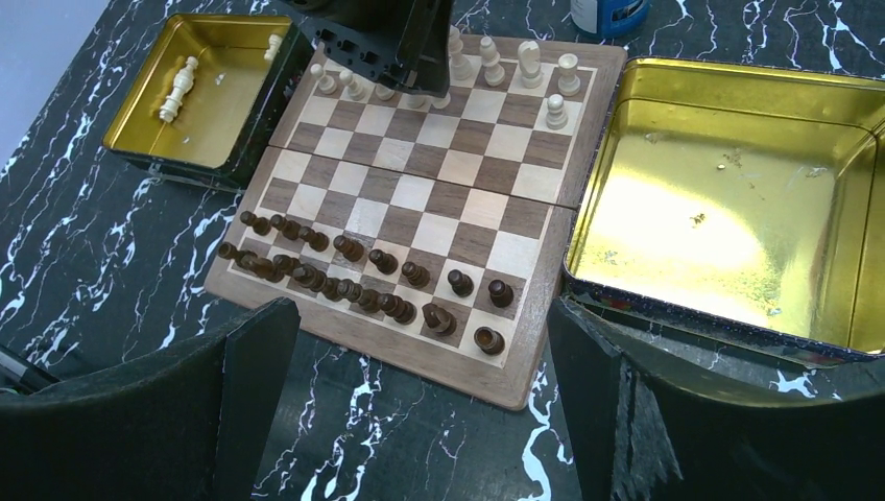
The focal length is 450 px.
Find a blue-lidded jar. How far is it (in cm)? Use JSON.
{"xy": [616, 20], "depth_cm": 36.7}
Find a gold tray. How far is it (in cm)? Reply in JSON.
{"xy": [730, 229], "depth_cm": 30.7}
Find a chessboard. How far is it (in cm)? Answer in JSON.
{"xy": [444, 185], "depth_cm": 35.5}
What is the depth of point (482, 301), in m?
0.32
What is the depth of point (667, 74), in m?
0.32
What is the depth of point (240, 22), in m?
0.46
